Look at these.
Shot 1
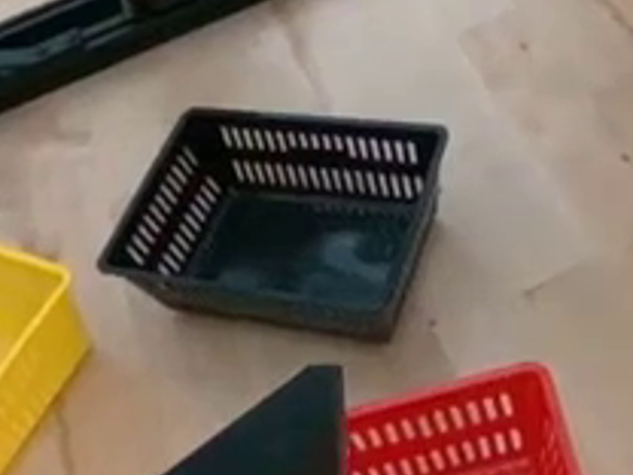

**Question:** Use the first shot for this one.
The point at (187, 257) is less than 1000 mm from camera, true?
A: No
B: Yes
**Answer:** B

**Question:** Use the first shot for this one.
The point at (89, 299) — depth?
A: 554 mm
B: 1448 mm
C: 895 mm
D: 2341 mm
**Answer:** A

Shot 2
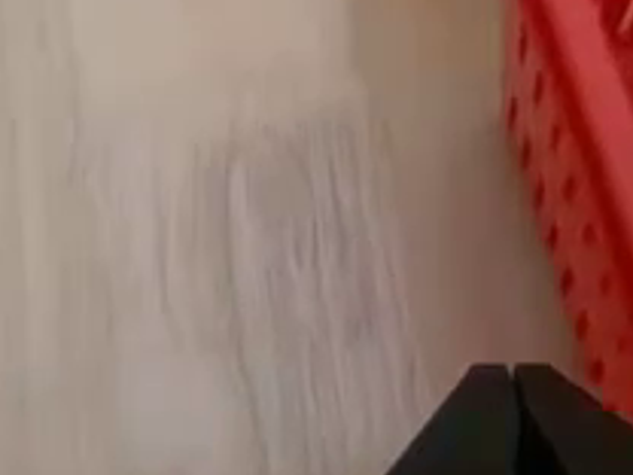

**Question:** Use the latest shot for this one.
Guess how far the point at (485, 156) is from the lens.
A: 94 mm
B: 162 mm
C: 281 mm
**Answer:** B

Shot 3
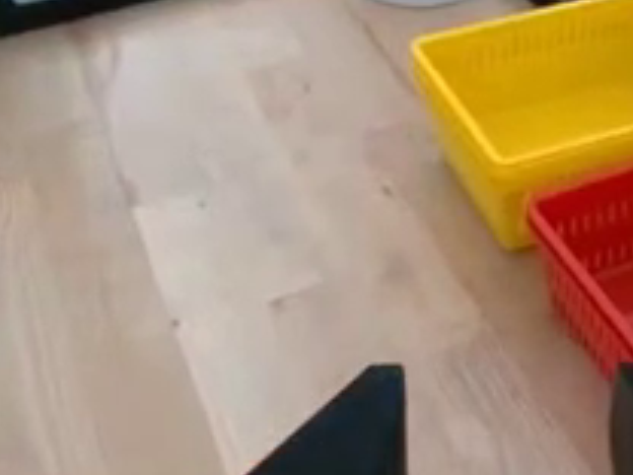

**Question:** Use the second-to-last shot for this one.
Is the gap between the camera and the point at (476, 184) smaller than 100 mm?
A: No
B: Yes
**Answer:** A

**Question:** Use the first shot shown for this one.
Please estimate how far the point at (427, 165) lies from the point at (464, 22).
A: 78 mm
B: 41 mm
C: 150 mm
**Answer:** C

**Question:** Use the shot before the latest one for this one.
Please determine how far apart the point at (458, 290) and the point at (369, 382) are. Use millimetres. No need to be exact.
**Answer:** 20 mm

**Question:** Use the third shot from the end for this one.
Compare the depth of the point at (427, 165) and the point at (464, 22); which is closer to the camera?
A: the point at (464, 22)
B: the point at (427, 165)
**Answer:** B

